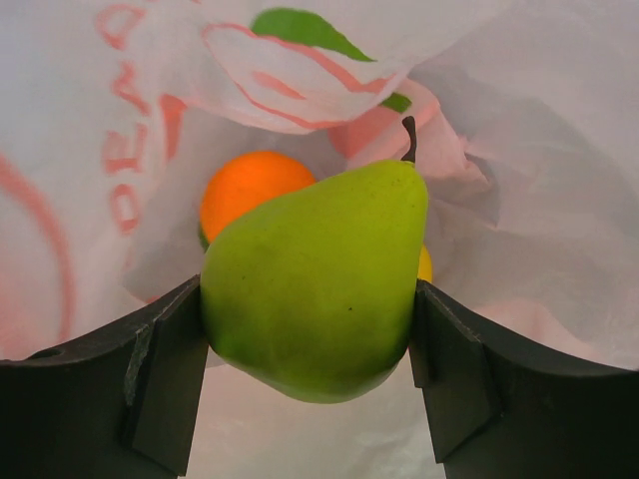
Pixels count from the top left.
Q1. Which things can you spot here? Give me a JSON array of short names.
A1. ["pear", "orange fruit", "plastic bag", "gripper fingers", "yellow-orange object"]

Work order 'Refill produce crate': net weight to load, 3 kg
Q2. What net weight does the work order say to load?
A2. 3 kg

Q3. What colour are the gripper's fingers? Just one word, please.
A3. Black

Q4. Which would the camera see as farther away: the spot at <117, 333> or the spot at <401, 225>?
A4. the spot at <401, 225>

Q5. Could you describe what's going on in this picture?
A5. A gripper with two dark fingers is holding a green pear by its sides. Behind it is a crumpled whitish plastic bag with red and green printing, with a round orange fruit and part of something yellow-orange inside.

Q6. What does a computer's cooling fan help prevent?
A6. Overheating

